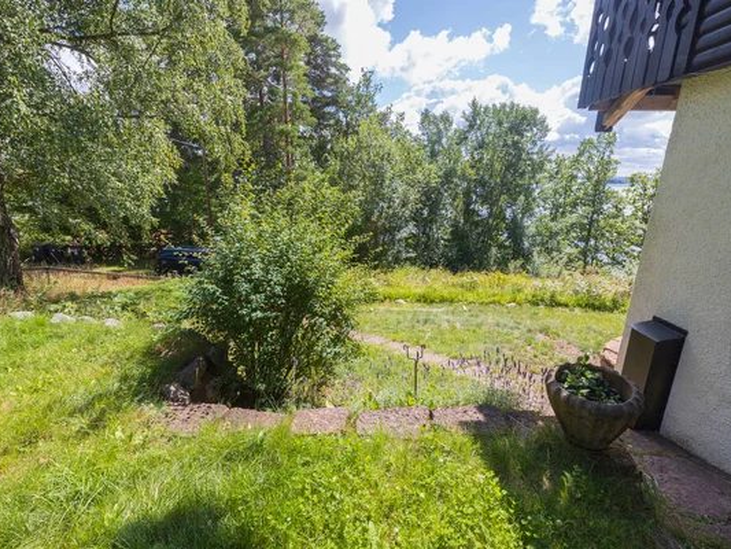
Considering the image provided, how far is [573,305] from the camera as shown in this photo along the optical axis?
8.79 metres

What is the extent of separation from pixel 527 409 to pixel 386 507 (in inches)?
72.6

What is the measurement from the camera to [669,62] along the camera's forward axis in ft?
7.94

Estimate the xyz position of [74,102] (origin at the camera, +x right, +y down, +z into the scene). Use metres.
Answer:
(-4.08, -2.42, 4.69)

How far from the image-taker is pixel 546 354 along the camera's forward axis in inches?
213

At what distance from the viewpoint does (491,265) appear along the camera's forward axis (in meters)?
19.5

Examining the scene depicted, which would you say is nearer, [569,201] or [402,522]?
[402,522]

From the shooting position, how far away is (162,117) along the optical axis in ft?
19.7

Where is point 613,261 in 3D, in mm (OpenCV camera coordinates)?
(15050, -784, 20411)

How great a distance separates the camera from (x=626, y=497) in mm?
1839

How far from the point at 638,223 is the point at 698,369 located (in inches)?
768

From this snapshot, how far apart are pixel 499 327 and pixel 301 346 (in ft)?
15.7

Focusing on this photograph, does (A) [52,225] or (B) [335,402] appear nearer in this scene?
(B) [335,402]

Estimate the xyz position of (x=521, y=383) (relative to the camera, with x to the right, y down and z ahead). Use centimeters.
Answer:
(184, 128, 396)

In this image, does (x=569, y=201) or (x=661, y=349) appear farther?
(x=569, y=201)

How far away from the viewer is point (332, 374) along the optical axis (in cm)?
344

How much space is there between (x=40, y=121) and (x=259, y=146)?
1088cm

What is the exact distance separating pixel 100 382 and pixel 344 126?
1976 centimetres

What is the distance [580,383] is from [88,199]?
26.5 ft

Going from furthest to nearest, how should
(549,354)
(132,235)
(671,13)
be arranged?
(132,235)
(549,354)
(671,13)

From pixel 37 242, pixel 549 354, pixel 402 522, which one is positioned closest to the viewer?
pixel 402 522

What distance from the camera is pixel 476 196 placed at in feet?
67.8

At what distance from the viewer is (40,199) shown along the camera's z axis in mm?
7177
